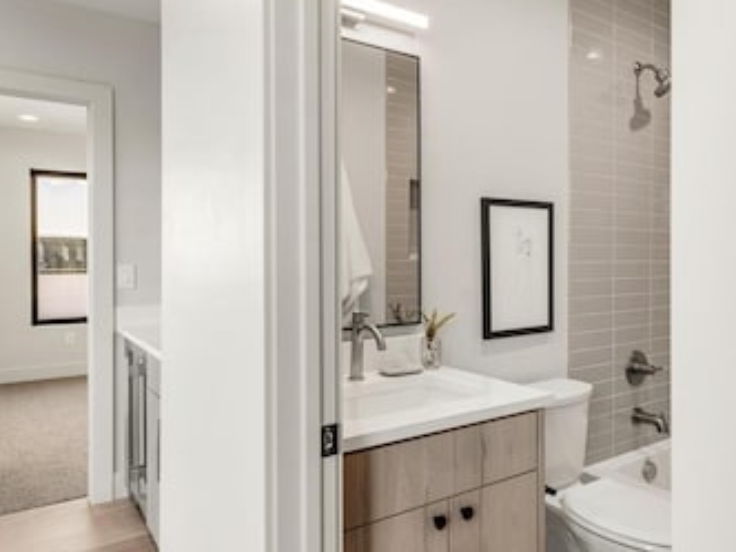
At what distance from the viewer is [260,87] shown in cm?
109

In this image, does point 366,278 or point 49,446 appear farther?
point 49,446

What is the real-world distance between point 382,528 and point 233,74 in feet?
3.21

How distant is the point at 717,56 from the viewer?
13.6 inches

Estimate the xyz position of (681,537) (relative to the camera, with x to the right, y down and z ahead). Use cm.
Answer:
(20, 17, 38)

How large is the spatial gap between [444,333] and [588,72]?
132cm

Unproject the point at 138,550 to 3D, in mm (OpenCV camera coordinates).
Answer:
(-967, 1174, 2629)

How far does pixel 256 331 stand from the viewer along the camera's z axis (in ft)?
3.65

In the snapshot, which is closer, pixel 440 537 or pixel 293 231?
pixel 293 231

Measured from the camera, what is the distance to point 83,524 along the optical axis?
2.89m

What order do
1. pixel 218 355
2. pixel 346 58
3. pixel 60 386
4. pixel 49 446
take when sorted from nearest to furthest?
pixel 218 355 < pixel 346 58 < pixel 49 446 < pixel 60 386

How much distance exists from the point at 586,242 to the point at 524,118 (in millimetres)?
590

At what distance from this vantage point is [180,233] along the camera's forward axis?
5.11ft

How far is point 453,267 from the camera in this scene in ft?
6.98

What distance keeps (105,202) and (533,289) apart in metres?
2.11

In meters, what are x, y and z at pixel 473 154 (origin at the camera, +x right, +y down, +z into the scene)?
(0.39, -0.44, 2.17)

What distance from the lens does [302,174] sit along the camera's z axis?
1.10m

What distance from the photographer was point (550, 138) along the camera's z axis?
2.38m

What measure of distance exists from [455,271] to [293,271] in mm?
1126

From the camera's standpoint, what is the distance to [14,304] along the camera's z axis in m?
5.99

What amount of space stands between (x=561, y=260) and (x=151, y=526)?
6.80ft

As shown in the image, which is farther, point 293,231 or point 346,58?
point 346,58

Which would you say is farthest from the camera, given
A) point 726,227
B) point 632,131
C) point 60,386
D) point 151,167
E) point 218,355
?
point 60,386
